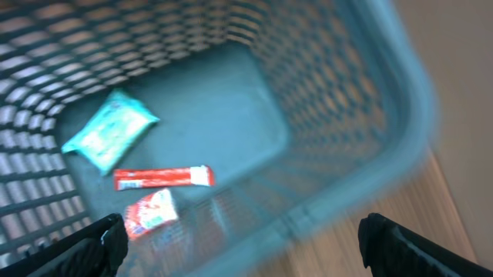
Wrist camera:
Laterally, the pale green wipes packet lies away from the gripper tips by 20 centimeters left.
Laterally, the grey basket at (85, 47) lies away from the gripper tips by 20 centimeters left.
The axial distance from the jaws to the pale green wipes packet is 30 centimeters.
Along where the gripper points, the separation between its tips and the grey basket is 26 centimeters.
